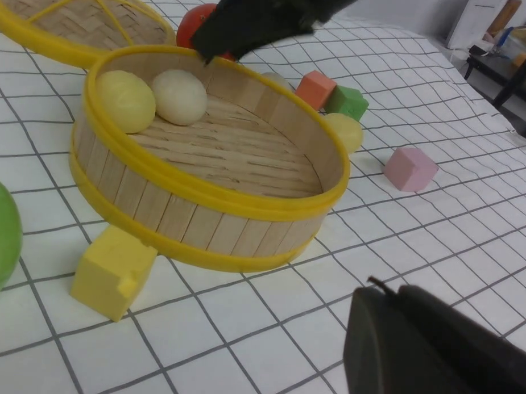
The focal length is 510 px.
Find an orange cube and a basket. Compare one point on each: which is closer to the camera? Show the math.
Orange cube: at (317, 86), depth ~ 61.7 cm
Basket: at (221, 188), depth ~ 31.9 cm
Compare the depths: 31.9 < 61.7
Closer: basket
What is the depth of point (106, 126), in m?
0.338
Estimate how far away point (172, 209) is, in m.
0.330
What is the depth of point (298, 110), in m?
0.476
